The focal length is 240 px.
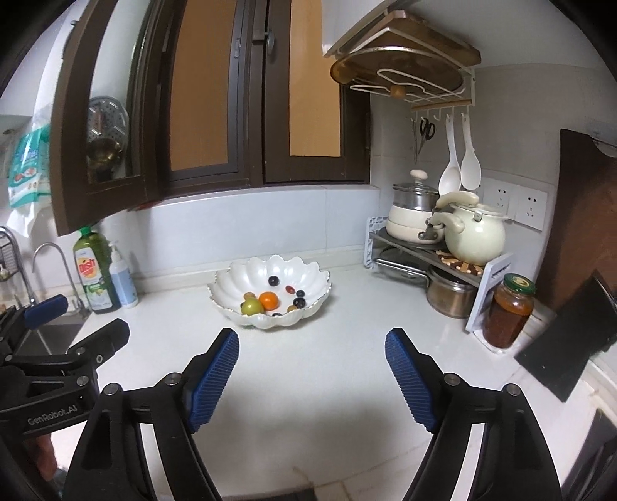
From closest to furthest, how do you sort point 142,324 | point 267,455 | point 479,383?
1. point 267,455
2. point 479,383
3. point 142,324

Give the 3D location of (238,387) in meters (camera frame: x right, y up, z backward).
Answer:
(-0.119, -0.197, -0.334)

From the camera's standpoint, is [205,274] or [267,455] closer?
[267,455]

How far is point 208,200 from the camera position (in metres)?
0.57

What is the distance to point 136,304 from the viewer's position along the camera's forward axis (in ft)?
1.73

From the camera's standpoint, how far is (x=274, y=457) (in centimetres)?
22.6

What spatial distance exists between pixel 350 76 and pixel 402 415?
0.71 metres

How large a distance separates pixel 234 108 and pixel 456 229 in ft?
2.35

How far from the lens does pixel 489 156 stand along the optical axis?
44.0cm

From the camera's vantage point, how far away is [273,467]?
0.21 metres

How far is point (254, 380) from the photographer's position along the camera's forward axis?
1.148 ft

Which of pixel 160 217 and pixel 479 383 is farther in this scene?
pixel 160 217

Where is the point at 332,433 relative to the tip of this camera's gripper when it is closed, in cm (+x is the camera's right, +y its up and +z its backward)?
(2.6, -19.2, -13.3)

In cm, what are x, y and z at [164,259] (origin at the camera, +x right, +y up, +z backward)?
(-42.5, 1.6, -59.1)

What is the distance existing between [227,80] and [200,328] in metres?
0.75

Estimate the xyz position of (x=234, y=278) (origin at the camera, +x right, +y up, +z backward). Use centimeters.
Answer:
(-20.3, -3.5, -59.7)

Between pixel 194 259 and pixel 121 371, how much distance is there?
1.254 ft

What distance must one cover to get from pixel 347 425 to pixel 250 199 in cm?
56.8

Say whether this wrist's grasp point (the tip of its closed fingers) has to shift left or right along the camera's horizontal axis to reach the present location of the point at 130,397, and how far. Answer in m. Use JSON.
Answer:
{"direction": "left", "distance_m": 0.070}

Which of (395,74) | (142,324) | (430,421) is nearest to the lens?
(430,421)

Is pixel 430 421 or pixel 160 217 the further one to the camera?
pixel 160 217

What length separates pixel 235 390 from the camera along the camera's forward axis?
32.6cm

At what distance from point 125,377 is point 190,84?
83.2 centimetres

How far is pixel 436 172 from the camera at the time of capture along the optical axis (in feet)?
1.80

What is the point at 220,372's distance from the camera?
92 millimetres

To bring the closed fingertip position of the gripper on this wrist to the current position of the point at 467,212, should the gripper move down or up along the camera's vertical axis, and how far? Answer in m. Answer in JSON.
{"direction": "up", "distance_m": 0.148}

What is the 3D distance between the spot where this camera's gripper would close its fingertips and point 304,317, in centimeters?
34.1
